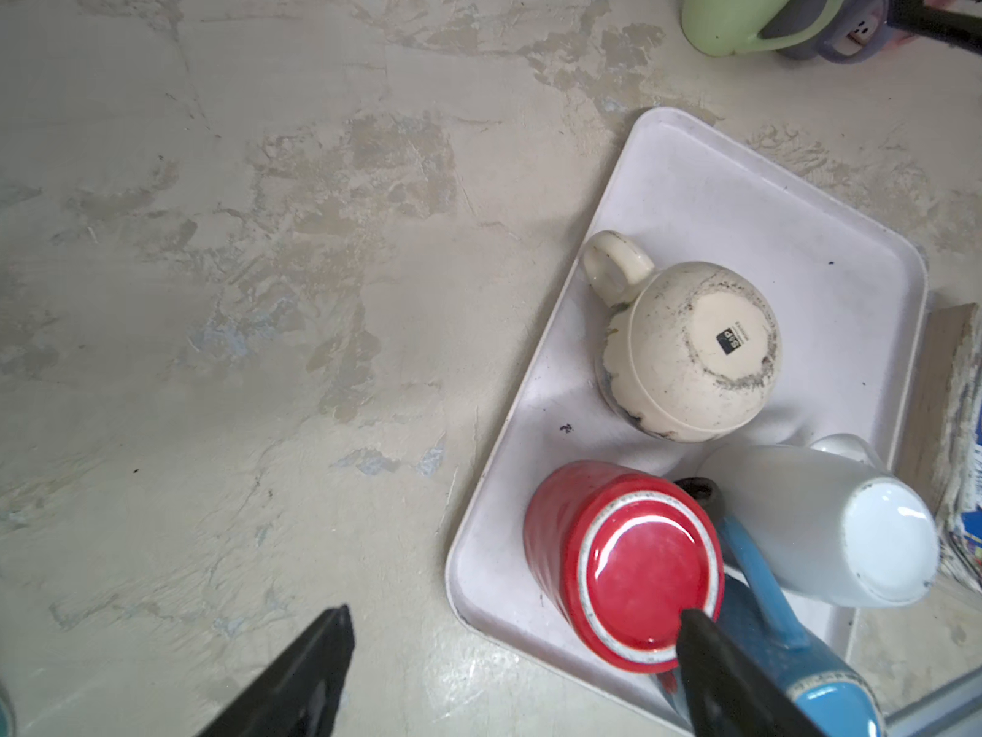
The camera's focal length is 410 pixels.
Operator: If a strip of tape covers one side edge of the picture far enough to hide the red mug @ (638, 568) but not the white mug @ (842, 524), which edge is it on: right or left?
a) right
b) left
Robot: b
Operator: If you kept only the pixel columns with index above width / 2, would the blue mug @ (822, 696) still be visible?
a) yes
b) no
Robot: a
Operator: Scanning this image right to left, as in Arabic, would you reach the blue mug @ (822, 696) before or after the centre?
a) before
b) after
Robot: a
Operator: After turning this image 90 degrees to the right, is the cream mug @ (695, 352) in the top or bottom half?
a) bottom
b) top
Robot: a
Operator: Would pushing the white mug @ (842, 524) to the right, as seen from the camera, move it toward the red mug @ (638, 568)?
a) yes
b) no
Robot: b
